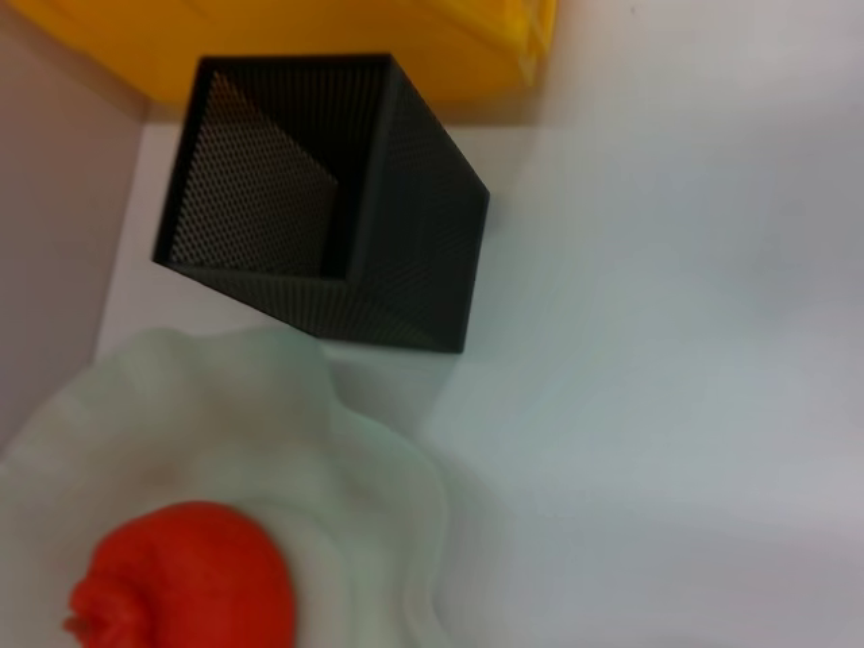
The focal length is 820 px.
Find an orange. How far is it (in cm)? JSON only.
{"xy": [184, 590], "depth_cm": 29.9}
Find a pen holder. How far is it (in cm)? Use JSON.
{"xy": [324, 257], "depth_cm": 36.3}
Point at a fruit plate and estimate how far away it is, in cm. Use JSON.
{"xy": [344, 494], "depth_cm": 33.3}
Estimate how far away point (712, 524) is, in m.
0.29
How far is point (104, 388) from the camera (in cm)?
36.1
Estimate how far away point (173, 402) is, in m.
0.35
